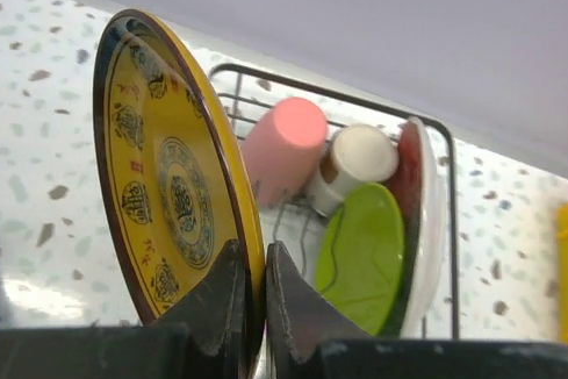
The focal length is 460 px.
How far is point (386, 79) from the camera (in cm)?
59.6
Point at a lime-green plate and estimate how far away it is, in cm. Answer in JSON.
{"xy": [360, 256], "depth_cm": 39.0}
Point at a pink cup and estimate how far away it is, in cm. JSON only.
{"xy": [282, 148], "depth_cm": 40.1}
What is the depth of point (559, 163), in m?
0.637
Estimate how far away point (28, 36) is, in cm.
52.9
